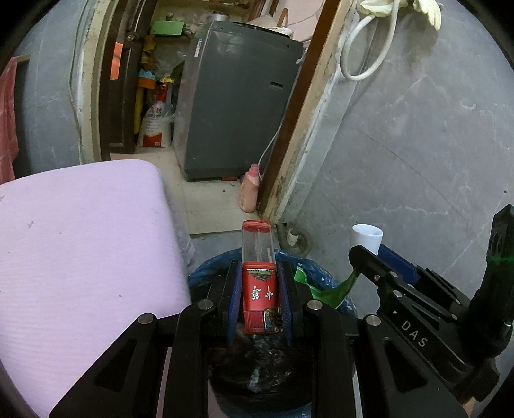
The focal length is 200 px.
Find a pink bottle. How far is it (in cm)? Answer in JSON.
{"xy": [249, 190], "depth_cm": 89.7}
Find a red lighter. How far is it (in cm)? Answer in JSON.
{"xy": [261, 309], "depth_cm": 9.9}
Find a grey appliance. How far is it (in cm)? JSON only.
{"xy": [240, 68], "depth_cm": 69.3}
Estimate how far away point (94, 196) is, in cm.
15.4
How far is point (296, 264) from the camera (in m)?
0.309
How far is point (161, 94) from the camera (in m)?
1.028
